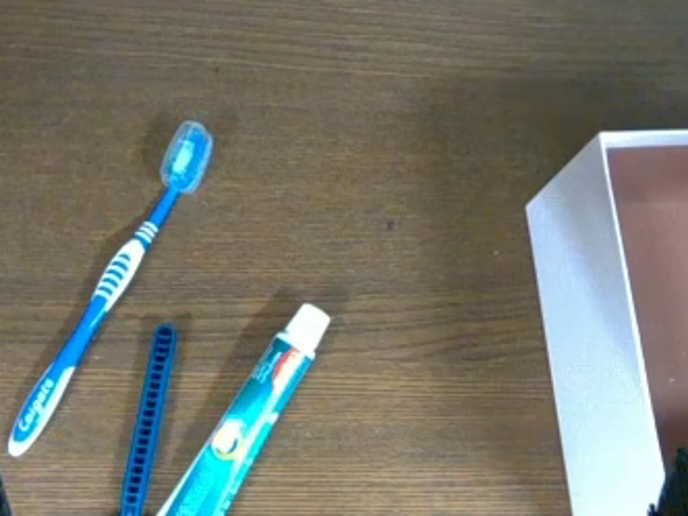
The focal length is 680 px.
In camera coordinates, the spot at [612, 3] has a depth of 43.2 cm.
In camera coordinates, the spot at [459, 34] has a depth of 41.4 cm.
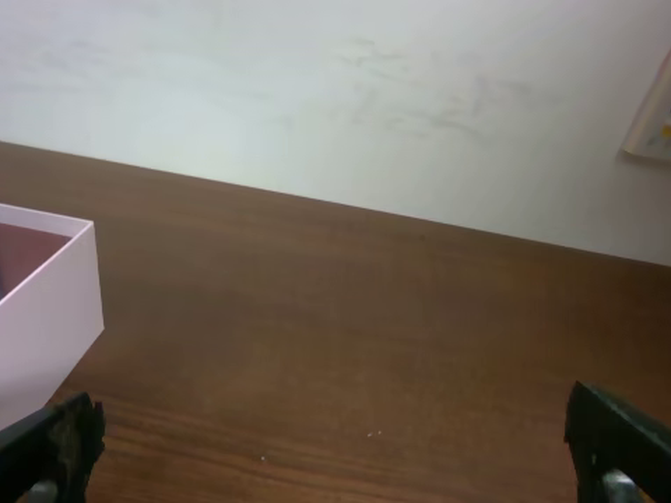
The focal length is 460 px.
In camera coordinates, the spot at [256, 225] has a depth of 53.7 cm.
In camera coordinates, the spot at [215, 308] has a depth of 39.0 cm.
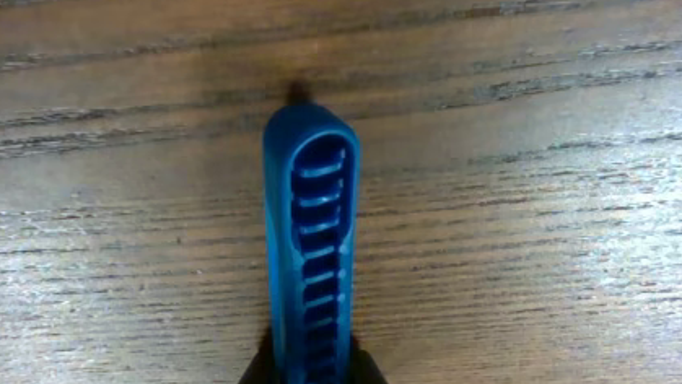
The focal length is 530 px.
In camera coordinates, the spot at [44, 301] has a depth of 8.4 cm.
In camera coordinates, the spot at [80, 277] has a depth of 8.2 cm.
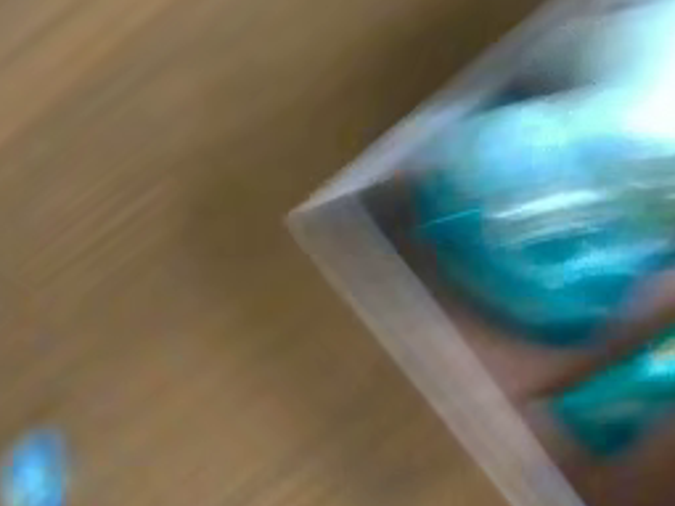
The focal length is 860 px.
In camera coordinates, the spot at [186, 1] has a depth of 46.2 cm.
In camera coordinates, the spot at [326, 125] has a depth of 43.2 cm.
